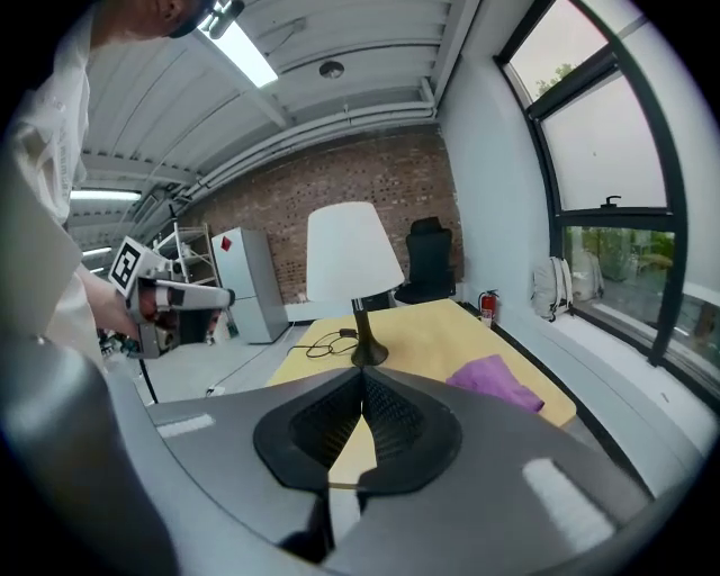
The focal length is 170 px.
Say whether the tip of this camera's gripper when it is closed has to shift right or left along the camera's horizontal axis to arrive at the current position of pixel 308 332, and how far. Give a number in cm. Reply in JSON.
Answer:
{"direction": "left", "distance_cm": 20.0}

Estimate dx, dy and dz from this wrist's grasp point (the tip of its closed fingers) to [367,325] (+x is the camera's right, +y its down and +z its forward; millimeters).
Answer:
(20, 47, 292)

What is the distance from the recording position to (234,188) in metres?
2.108

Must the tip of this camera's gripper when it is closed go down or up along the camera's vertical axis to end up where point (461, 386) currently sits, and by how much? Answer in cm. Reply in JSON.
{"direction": "down", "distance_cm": 12.7}

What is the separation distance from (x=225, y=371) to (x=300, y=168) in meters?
2.675

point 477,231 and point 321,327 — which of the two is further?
point 477,231

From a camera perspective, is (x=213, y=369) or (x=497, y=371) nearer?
(x=497, y=371)

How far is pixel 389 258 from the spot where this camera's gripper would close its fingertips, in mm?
235

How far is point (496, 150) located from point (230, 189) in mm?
3445

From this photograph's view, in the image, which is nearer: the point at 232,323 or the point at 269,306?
the point at 269,306

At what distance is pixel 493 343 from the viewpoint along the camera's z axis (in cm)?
35.1

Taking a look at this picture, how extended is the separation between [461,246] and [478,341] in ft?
6.459

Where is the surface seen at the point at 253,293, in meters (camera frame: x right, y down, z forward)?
(-1.287, 0.109, 1.821)

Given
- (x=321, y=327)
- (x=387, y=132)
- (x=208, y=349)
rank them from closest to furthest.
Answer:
(x=321, y=327) → (x=387, y=132) → (x=208, y=349)

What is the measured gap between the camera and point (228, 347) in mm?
2003

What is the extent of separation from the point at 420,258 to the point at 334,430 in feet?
6.032

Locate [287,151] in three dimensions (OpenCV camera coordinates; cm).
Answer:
(-99.7, -177.7, 182.7)

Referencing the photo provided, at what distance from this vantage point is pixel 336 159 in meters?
1.898

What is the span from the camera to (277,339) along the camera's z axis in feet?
6.909

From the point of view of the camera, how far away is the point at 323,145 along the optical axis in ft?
6.124

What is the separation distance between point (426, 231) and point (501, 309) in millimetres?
1073

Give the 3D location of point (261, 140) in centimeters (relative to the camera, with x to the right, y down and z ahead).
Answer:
(-144.6, -207.5, 179.4)

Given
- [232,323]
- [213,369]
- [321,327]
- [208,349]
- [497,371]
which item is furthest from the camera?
[232,323]

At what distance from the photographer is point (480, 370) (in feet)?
0.809

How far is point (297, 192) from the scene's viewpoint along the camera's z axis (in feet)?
6.721

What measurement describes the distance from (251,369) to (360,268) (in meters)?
1.913

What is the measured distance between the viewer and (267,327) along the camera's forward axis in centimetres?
193.0
